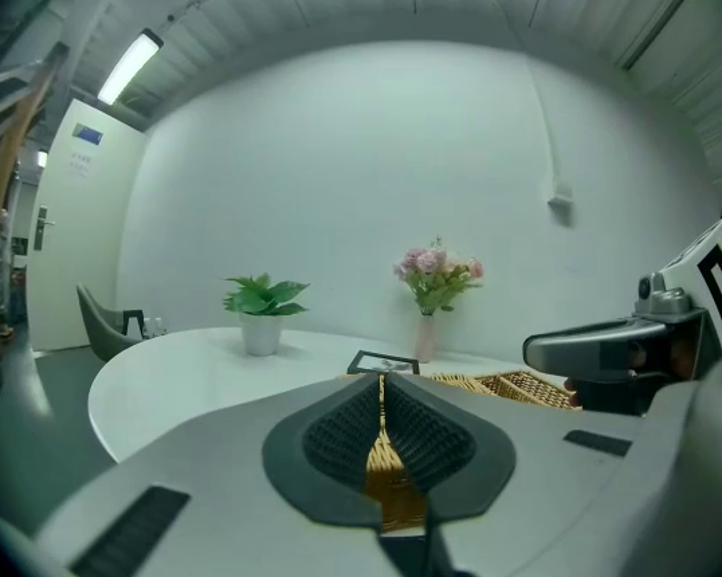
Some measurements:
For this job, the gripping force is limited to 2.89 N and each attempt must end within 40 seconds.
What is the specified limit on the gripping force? The gripping force is limited to 2.89 N.
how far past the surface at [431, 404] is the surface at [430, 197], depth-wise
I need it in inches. 21.5
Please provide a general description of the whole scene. The photo shows an indoor room with a pale wall, a door and a white table with a rounded edge. A potted green plant, a vase of pink flowers, a dark-framed flat item and woven wickerwork are at the table. Dark gripper fingers occupy the foreground, and part of another device is visible on the right.
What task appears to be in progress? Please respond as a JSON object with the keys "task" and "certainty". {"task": "manipulating items at a tabletop with grippers, near woven wickerwork", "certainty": "low"}
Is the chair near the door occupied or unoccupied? The chair is unoccupied.
